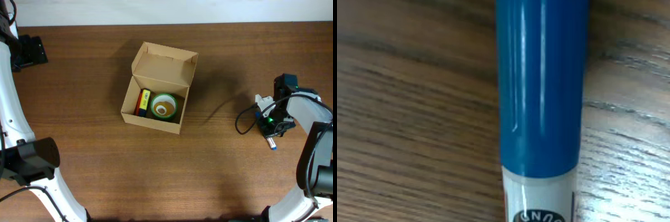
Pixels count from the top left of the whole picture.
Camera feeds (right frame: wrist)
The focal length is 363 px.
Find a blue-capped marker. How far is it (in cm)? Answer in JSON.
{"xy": [540, 81], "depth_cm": 6.0}
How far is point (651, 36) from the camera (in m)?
0.067
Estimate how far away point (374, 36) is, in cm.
6.6
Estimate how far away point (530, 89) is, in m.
0.061
